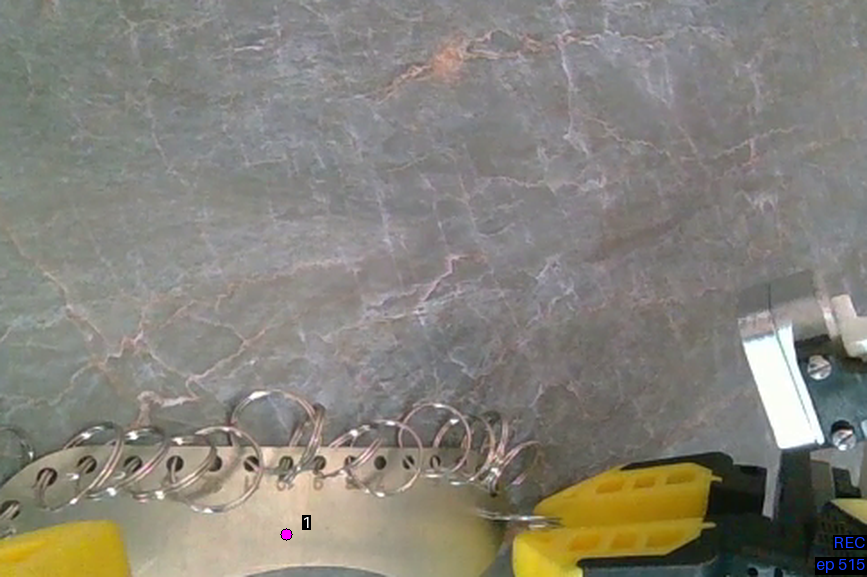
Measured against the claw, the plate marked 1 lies left.
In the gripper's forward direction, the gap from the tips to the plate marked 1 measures 7 centimeters.
